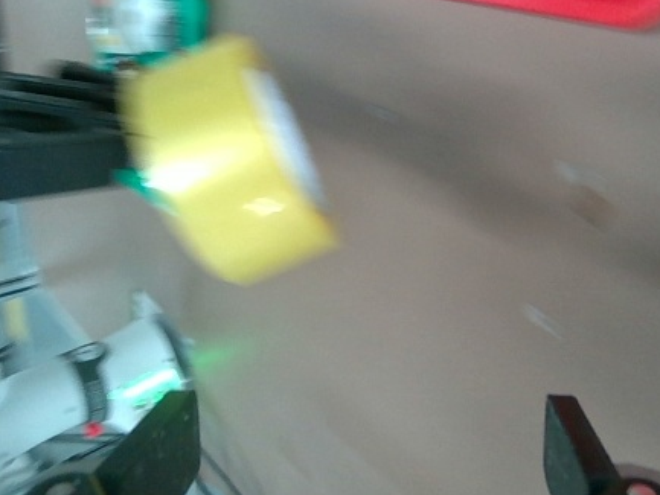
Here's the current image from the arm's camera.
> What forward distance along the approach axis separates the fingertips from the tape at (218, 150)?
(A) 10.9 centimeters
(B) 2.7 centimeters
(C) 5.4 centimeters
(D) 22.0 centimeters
(A)
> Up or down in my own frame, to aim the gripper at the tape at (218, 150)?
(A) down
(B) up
(B)
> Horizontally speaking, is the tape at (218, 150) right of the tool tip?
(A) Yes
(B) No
(B)
